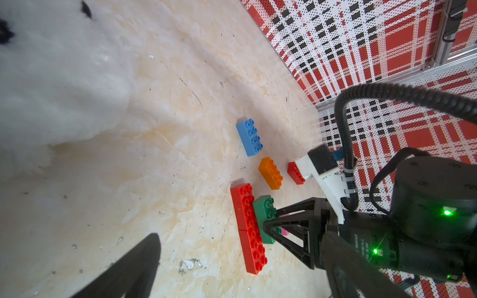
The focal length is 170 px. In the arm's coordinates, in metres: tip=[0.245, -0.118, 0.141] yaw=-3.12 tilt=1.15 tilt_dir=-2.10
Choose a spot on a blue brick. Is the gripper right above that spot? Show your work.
Blue brick: pixel (250, 137)
Going straight down, the gripper lands at: (145, 236)
Offset right in the image ≈ 0.146 m
Offset up in the image ≈ 0.156 m
Image right, in the arm's axes = (cos(yaw), sin(yaw)) = (cos(-3.12), sin(-3.12)) = (-1.000, -0.022)
Image up, in the arm's axes = (-sin(yaw), cos(yaw)) = (0.022, -1.000)
Move = offset right · image right + offset up · image up = 0.146 · (-1.000, -0.022) + 0.156 · (0.022, -1.000) = (-0.143, -0.159) m
Target = tip + move = (0.245, -0.118) + (-0.143, -0.159) = (0.102, -0.277) m
Length of the move = √((-0.143)² + (-0.159)²) = 0.214 m
Lined up (within 0.02 m)? 0.214 ≥ 0.02, so no
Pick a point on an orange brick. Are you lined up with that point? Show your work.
Orange brick: pixel (271, 173)
Going straight down, the gripper lands at: (145, 236)
Offset right in the image ≈ 0.218 m
Offset up in the image ≈ 0.105 m
Image right, in the arm's axes = (cos(yaw), sin(yaw)) = (cos(-3.12), sin(-3.12)) = (-1.000, -0.022)
Image up, in the arm's axes = (-sin(yaw), cos(yaw)) = (0.022, -1.000)
Move = offset right · image right + offset up · image up = 0.218 · (-1.000, -0.022) + 0.105 · (0.022, -1.000) = (-0.216, -0.110) m
Target = tip + move = (0.245, -0.118) + (-0.216, -0.110) = (0.029, -0.228) m
Length of the move = √((-0.216)² + (-0.110)²) = 0.242 m
Lined up (within 0.02 m)? 0.242 ≥ 0.02, so no
